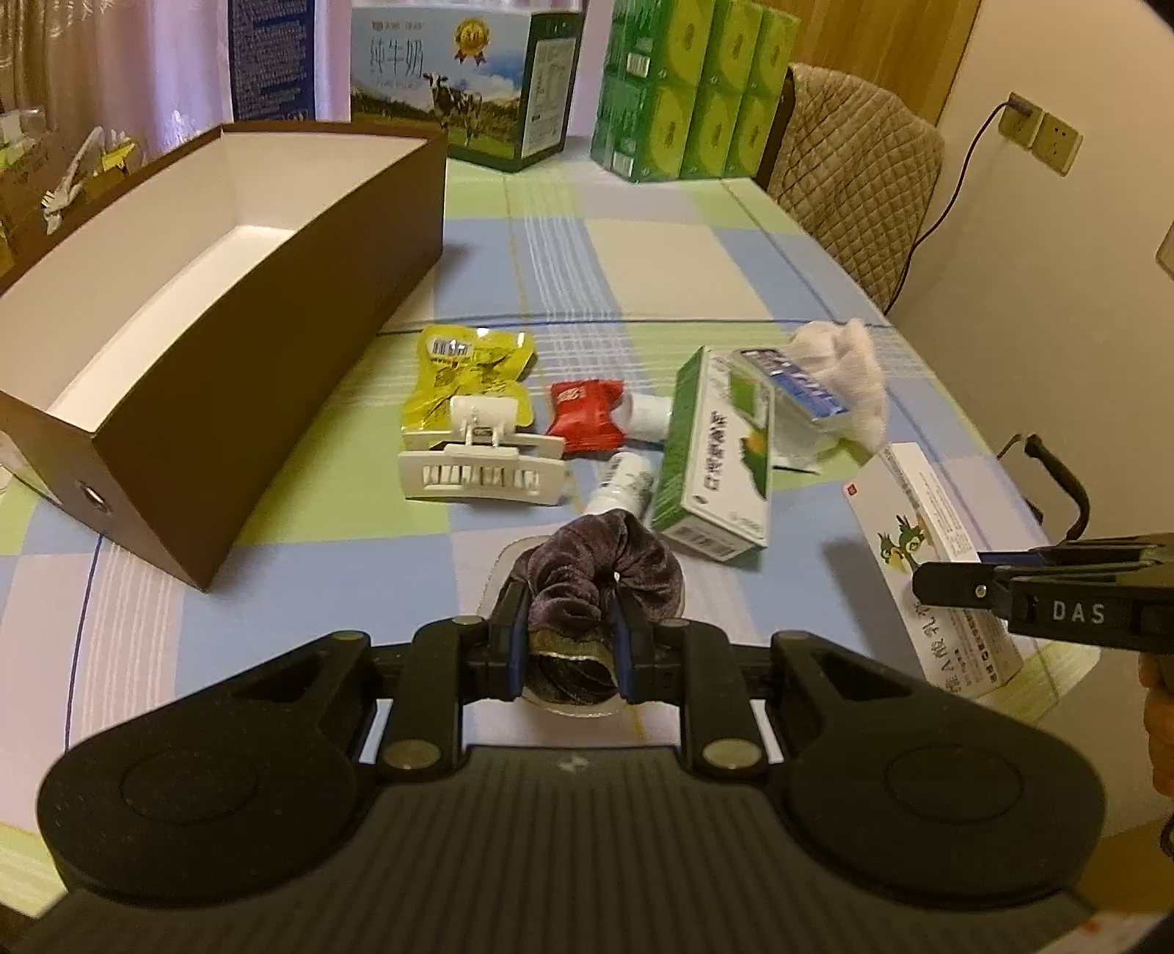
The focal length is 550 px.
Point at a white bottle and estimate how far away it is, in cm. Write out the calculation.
Position in the image: (625, 488)
Edge pixels: (602, 478), (648, 503)
Size in pixels = sqrt((648 - 602)^2 + (503 - 478)^2) = 52 px
True size: about 2.8 cm
Distance from the camera = focal length * true size / size in pixels = 550 * 2.8 / 52 = 29.6 cm
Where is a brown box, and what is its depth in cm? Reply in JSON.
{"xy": [189, 352], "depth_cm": 18.4}
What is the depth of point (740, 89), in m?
0.56
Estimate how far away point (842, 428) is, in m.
0.34
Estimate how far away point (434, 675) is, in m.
0.08
